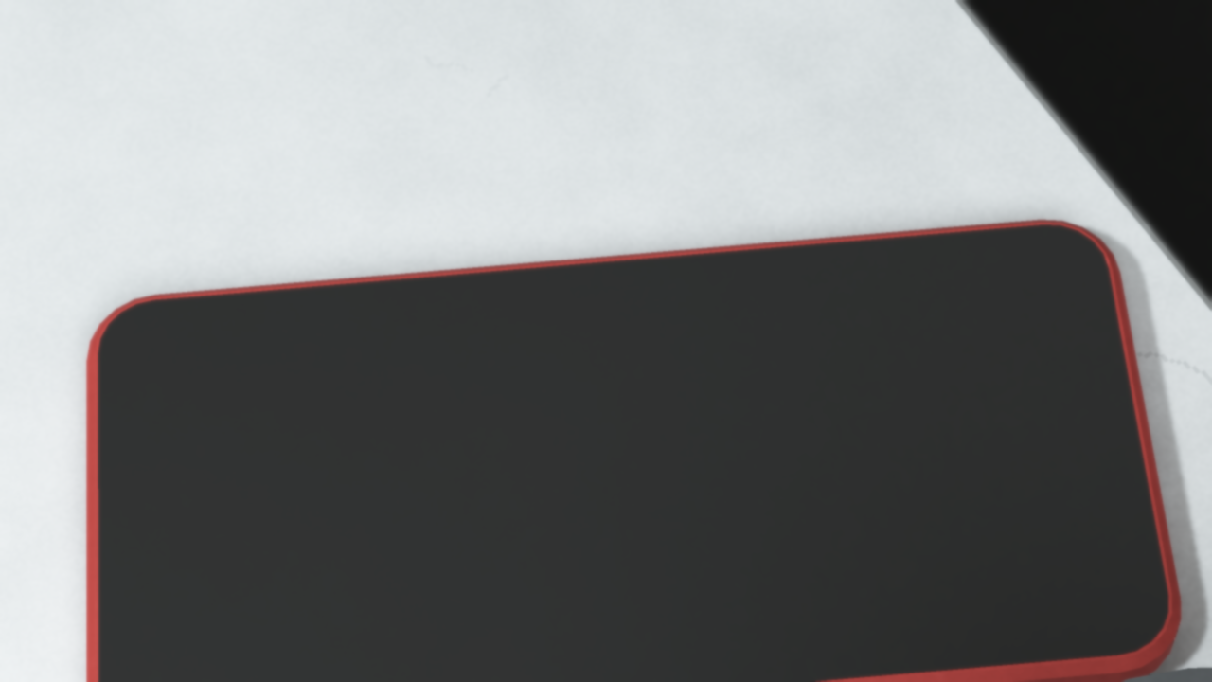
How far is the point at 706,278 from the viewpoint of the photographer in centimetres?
50.2

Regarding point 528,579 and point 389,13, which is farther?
point 389,13

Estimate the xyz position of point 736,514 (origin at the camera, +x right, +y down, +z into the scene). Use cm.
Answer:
(1.9, 2.6, 48.2)

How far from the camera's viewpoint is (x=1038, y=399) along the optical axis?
49.0 centimetres

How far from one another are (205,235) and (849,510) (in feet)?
0.375

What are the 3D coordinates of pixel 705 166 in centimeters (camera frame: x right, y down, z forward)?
(1.6, -2.8, 52.2)

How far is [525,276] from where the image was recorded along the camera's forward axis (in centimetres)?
50.3

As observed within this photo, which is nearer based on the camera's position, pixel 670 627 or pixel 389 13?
pixel 670 627

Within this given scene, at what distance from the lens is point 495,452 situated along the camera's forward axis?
488 millimetres

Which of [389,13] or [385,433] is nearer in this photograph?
[385,433]

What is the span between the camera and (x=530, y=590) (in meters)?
0.476

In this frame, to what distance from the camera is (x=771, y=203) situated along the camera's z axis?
20.39 inches

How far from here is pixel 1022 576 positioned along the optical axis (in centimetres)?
47.5

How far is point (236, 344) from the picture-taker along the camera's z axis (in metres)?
0.499

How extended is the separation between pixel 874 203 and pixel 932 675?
86mm

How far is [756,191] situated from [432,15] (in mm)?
64

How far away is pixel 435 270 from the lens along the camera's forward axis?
0.514 m

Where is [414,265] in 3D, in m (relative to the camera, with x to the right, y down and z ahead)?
(-0.030, -0.012, 0.514)

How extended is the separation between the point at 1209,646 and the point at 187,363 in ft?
0.523

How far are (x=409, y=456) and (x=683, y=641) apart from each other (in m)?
0.051
